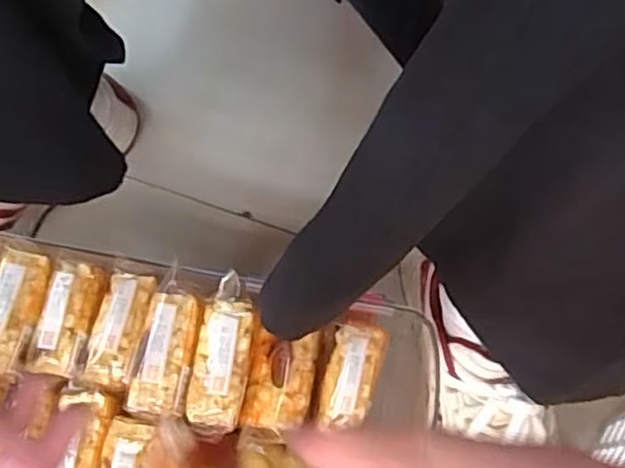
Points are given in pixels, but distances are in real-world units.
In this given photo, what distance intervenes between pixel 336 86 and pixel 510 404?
13.19 inches

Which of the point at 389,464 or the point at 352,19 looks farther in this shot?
the point at 352,19

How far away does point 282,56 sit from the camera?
0.603 metres

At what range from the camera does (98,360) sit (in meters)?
0.409

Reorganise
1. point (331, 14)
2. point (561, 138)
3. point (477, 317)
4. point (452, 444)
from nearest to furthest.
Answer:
point (452, 444) < point (561, 138) < point (477, 317) < point (331, 14)

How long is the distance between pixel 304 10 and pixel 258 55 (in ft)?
0.196

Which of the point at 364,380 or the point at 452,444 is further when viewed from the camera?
the point at 364,380

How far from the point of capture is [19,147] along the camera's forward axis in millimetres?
309

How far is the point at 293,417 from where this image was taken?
1.317ft

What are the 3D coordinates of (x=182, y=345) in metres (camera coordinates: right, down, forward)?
(-0.082, 0.070, 0.410)

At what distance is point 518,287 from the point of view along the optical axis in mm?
305

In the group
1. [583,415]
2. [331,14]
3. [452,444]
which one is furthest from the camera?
[331,14]

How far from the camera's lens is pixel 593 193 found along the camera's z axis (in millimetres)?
228

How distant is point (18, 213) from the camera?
50.6 cm

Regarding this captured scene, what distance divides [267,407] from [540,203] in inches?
8.89

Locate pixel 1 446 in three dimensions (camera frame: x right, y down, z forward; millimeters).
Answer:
(-81, 56, 170)

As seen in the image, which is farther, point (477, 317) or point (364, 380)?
point (364, 380)

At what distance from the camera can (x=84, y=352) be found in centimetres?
41.1

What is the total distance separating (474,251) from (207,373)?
187 millimetres

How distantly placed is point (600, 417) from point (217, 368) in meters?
0.302

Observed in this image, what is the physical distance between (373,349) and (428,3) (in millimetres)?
225

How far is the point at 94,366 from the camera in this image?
1.328 feet

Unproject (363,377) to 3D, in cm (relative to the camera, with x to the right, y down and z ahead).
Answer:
(3.2, 9.0, 40.8)
